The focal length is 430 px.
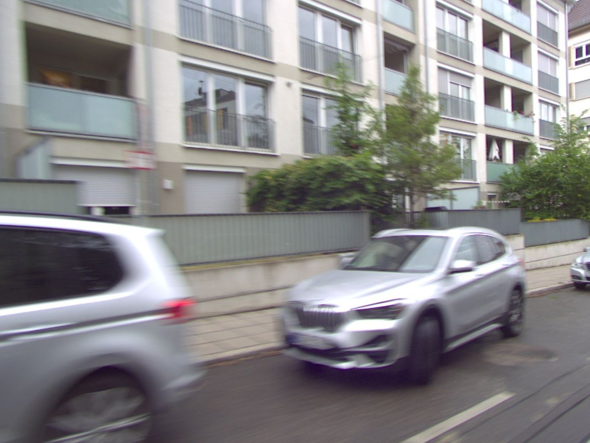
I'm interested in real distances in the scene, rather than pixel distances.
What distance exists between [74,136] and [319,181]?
19.0 feet

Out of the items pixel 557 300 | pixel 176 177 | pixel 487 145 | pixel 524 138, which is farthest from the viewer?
pixel 524 138

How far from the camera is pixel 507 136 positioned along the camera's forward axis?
22474 mm

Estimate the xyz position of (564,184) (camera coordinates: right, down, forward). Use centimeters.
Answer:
(1230, -165, 1879)

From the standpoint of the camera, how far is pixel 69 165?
10796 mm

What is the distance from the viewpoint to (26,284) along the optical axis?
2629 mm

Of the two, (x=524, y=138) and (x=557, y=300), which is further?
(x=524, y=138)

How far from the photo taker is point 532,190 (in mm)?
20060

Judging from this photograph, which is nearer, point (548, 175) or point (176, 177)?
point (176, 177)

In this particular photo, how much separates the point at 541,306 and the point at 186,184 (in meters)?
9.23

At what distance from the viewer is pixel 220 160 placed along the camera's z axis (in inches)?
495

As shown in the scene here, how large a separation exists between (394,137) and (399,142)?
1.07m

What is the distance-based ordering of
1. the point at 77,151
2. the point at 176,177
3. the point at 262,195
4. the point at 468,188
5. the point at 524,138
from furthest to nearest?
the point at 524,138, the point at 468,188, the point at 262,195, the point at 176,177, the point at 77,151

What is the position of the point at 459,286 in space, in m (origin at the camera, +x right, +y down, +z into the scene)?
(1.90, 0.72, 4.84)

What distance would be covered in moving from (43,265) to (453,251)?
4.20 metres

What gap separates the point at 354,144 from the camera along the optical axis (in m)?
13.2

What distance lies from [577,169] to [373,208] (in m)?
12.9

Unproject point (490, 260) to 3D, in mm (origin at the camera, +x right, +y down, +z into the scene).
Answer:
(2696, 518, 5740)

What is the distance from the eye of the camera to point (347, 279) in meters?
4.86

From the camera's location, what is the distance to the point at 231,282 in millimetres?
7799

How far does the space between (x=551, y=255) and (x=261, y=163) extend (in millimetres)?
11631

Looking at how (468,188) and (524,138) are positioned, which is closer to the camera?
(468,188)

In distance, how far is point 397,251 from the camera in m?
6.51
